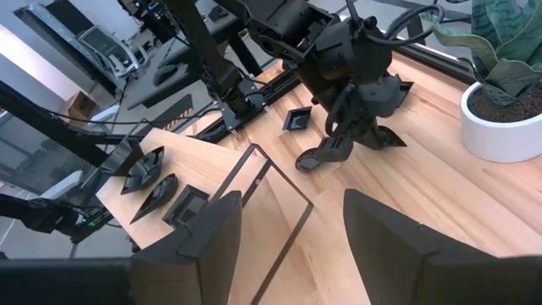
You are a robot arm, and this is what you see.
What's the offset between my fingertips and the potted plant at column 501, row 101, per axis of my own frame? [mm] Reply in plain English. 268mm right, 1mm up and 233mm forward in the hand's frame.
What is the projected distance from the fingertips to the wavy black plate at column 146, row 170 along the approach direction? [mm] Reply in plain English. 354mm ahead.
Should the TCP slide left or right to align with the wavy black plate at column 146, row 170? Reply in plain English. left
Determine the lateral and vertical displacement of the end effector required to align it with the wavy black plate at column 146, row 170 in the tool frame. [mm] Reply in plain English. Aligning the claw with the wavy black plate at column 146, row 170 in the gripper's own frame takes 232mm left and 144mm down.
